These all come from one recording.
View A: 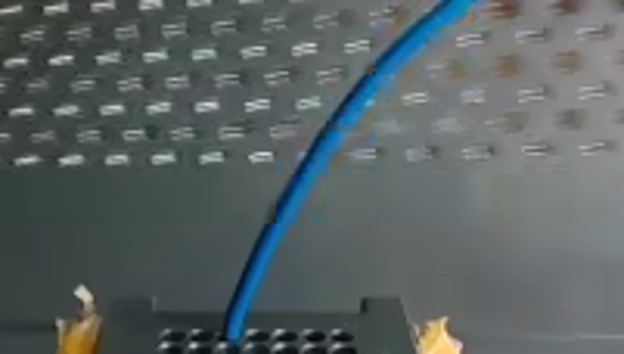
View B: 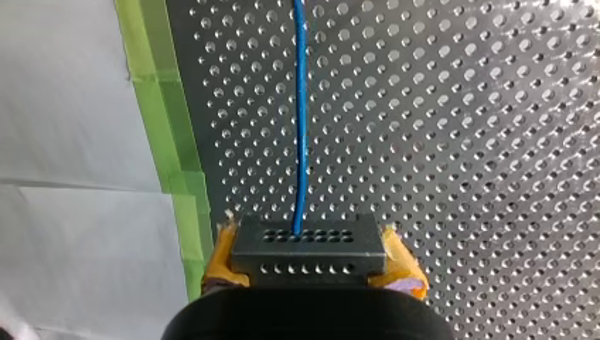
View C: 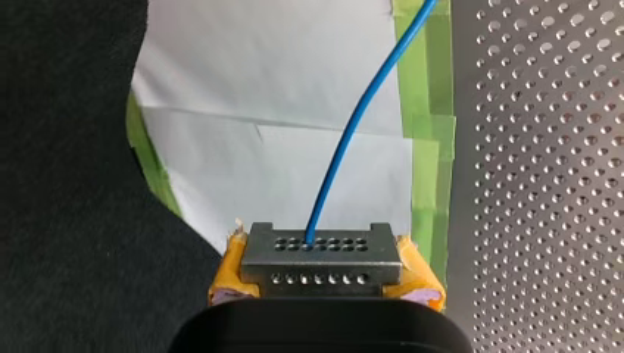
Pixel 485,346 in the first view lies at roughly 13.8 inches from the camera.
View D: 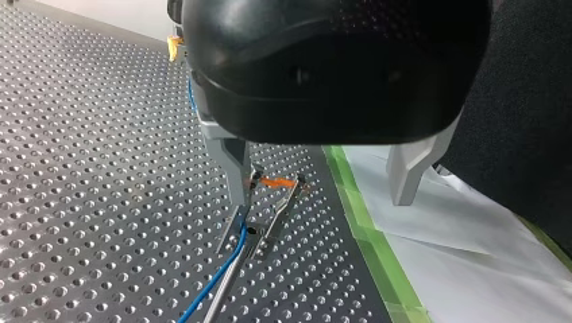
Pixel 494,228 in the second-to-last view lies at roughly 18.1 inches from the camera.
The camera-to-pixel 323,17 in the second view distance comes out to 13.9 inches.
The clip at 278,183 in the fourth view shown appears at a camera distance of 8.7 inches.
